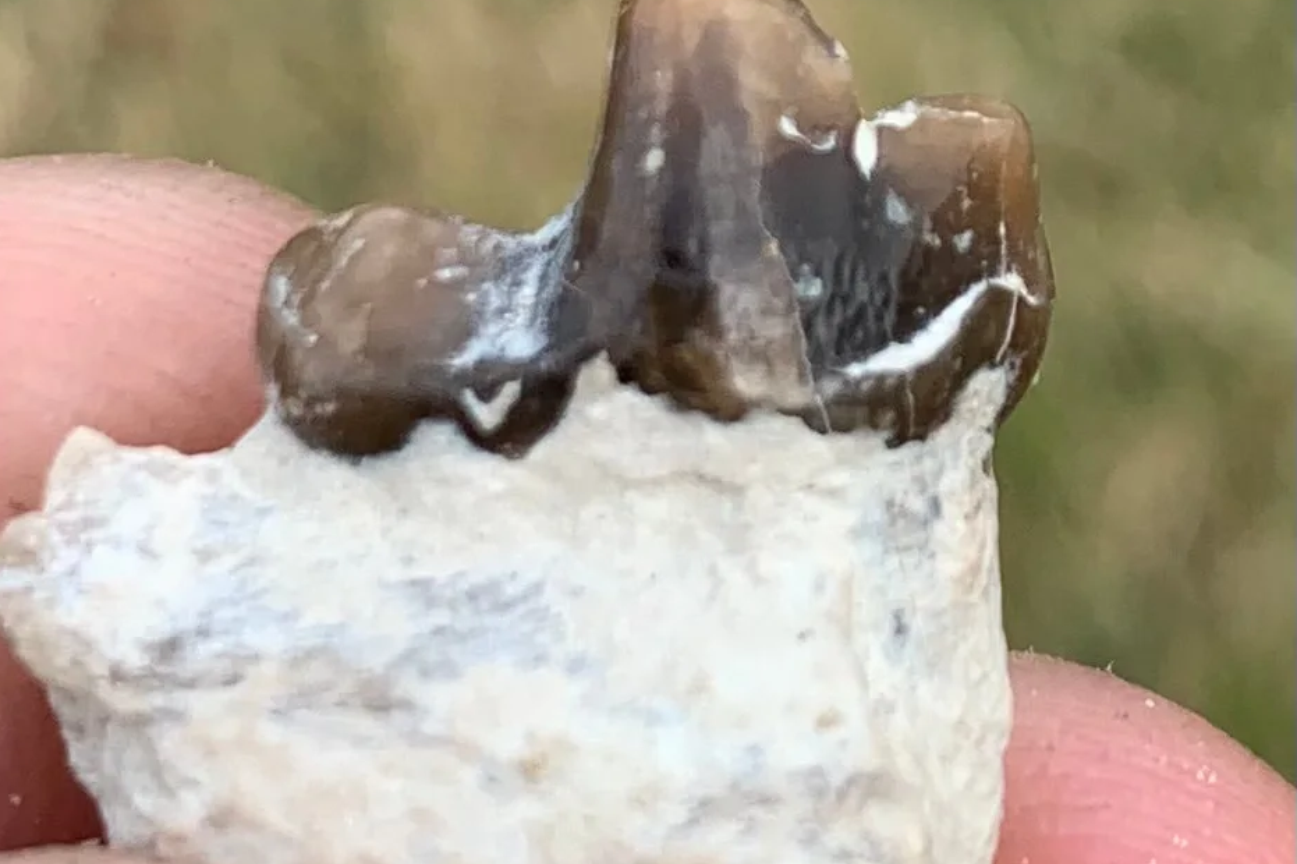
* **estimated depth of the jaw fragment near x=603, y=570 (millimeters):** 59
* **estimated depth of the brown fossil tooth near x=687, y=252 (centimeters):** 6
